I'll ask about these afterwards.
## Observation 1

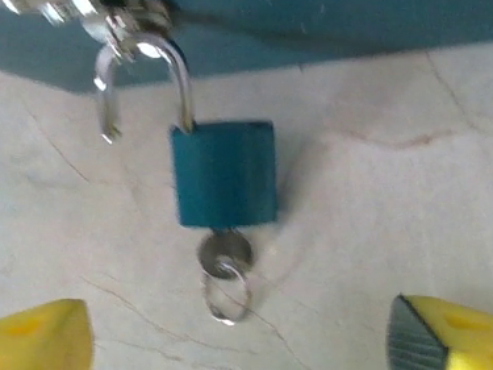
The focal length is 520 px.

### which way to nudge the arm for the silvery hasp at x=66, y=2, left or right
left

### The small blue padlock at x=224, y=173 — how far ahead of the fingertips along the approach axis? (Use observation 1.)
~1.3 in

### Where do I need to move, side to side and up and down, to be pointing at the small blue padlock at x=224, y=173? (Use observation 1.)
0.1 in to the left; 0.5 in up

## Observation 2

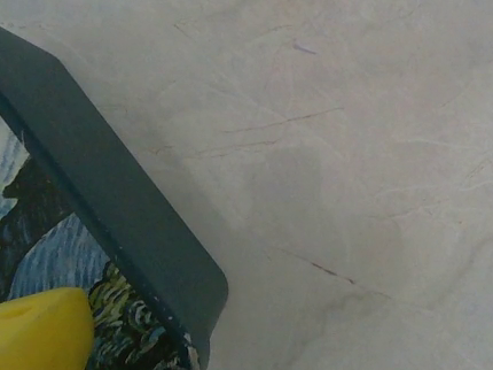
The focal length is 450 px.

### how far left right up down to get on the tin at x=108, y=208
1.7 in to the left; 0.5 in up

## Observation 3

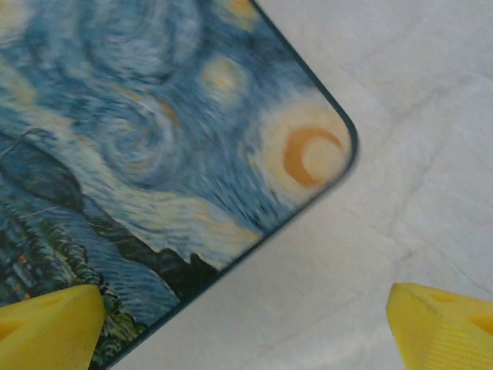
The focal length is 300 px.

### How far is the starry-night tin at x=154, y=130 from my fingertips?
~4.5 in

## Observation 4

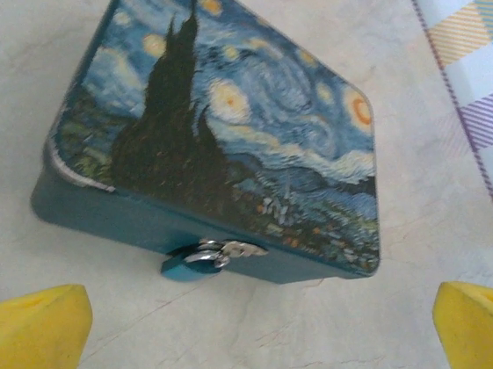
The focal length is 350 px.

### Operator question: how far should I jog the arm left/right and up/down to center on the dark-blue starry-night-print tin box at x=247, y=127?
0.2 in to the left; 0.8 in up

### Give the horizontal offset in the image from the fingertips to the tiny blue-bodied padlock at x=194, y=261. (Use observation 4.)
1.3 in to the left

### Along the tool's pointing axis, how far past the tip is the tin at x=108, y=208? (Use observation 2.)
~0.7 in

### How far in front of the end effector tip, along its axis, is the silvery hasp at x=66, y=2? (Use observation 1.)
~1.2 in

